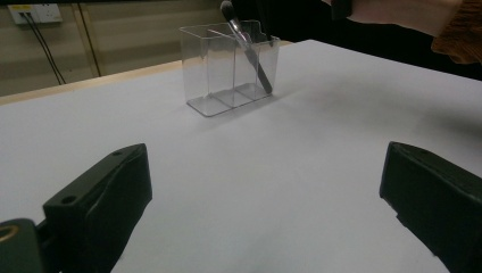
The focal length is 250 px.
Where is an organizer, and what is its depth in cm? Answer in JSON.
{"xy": [225, 84], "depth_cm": 31.4}
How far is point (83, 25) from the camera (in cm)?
123.6
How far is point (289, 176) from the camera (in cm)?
24.0
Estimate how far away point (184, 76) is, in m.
0.33
